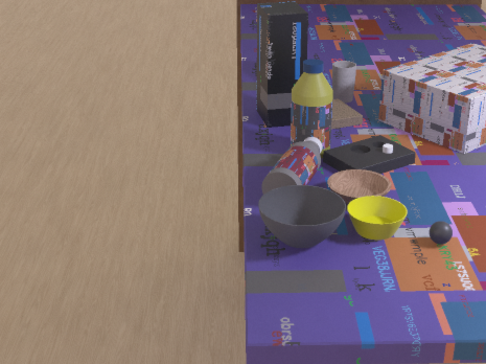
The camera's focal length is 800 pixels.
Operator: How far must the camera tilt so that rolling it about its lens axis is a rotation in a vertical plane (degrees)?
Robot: 26
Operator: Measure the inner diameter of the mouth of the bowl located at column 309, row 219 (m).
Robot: 0.104
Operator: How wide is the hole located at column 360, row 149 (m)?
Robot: 0.030
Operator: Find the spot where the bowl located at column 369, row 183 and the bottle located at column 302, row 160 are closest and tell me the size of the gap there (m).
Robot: 0.024
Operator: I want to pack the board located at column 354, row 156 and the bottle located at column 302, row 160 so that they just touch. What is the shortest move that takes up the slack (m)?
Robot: 0.006
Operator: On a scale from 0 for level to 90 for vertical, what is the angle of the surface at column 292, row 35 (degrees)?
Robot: 90
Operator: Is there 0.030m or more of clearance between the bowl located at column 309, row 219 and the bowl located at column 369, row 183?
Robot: yes
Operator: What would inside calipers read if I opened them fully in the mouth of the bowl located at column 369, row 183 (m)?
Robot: 0.078
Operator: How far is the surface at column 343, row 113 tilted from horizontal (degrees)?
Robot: 2
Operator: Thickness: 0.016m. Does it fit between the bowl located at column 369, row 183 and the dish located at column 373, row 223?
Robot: no
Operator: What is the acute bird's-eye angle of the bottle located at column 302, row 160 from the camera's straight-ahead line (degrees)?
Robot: 21
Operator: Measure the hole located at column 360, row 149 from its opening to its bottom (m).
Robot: 0.008
